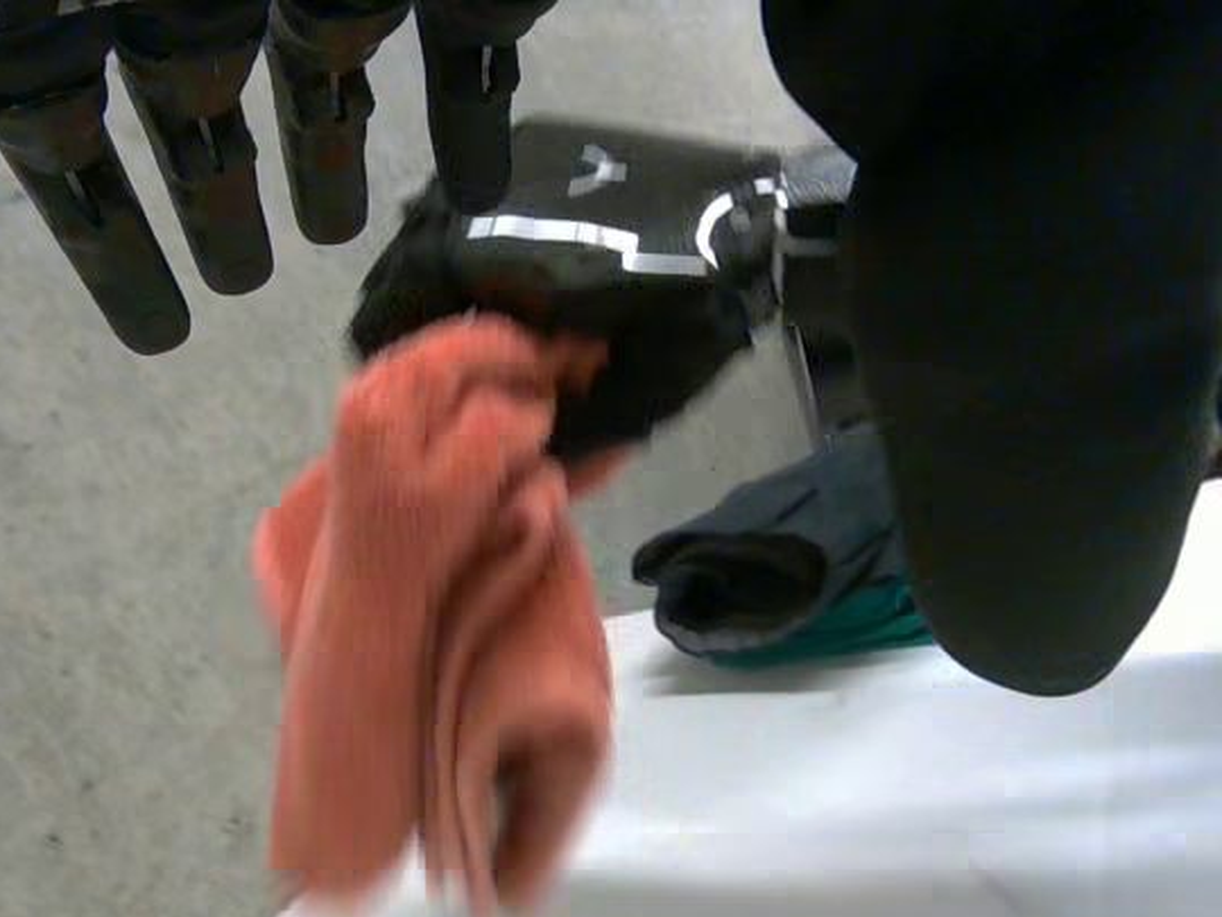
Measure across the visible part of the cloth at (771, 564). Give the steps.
True size ~ 13.4 cm
Opposite edges: (752, 484), (794, 658)
Apparent size = sqrt((794 - 752)**2 + (658 - 484)**2) = 179 px
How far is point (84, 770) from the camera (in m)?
0.60
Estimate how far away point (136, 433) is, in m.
0.68
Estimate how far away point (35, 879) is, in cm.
56.4
